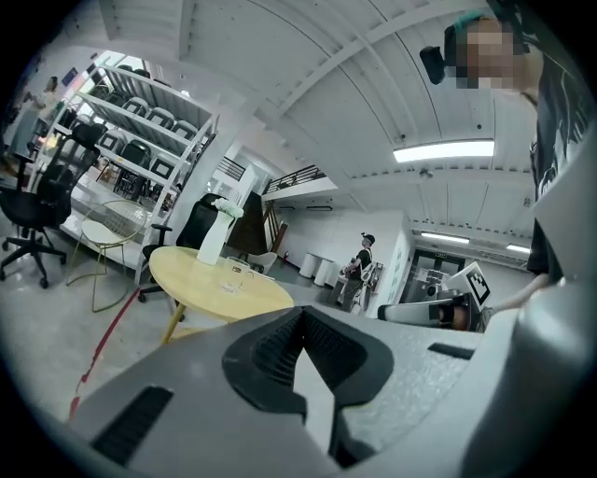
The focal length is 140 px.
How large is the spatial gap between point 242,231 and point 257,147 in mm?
5288

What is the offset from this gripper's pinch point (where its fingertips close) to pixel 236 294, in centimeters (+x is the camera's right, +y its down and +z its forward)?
(-21.5, 13.1, 31.0)

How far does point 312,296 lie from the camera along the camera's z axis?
10.246 feet

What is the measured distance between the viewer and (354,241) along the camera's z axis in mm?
3772

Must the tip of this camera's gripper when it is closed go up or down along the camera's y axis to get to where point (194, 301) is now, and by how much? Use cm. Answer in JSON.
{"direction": "down", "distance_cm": 9.3}

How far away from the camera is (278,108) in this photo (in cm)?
179.2

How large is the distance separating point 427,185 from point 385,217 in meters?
1.423

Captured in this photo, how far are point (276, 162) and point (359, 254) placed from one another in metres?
7.500

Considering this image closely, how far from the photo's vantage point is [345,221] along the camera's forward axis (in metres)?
4.224

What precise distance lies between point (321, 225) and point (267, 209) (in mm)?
2419

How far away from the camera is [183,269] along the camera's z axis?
1.259ft

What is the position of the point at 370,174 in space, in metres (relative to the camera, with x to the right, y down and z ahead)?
(1.444, -1.309, 2.552)

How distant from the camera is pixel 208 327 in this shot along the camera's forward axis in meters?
1.001

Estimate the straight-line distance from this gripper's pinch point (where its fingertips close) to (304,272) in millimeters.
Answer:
4324

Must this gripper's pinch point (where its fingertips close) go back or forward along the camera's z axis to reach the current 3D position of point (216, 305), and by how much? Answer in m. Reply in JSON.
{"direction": "forward", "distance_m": 0.193}

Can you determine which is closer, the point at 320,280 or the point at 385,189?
the point at 385,189

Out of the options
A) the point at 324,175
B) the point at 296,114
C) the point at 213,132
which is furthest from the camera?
the point at 324,175

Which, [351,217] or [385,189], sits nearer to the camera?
[385,189]

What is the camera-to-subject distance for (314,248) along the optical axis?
468.6 cm

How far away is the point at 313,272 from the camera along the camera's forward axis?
4330mm

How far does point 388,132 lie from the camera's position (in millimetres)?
1513

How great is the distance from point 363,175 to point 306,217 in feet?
10.207

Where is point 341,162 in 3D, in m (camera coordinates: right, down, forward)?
(0.857, -1.541, 2.616)

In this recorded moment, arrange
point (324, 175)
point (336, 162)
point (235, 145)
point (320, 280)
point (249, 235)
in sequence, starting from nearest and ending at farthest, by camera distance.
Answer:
point (336, 162), point (320, 280), point (324, 175), point (249, 235), point (235, 145)

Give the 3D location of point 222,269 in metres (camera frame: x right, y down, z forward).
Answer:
(-0.354, 0.143, 0.591)

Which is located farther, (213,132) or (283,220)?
(283,220)

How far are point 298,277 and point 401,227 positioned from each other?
307.8 cm
